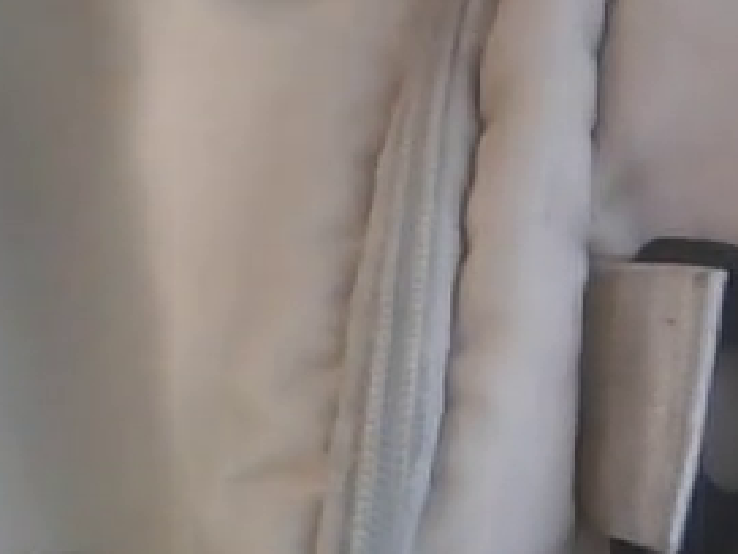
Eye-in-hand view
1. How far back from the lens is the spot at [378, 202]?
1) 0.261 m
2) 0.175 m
2)
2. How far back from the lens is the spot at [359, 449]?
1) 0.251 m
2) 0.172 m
2)
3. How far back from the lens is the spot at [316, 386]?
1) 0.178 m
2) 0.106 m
1)
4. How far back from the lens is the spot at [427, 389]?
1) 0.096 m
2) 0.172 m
2)
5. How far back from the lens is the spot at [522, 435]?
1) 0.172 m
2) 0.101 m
1)
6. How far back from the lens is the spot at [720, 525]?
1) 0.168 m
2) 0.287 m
1)
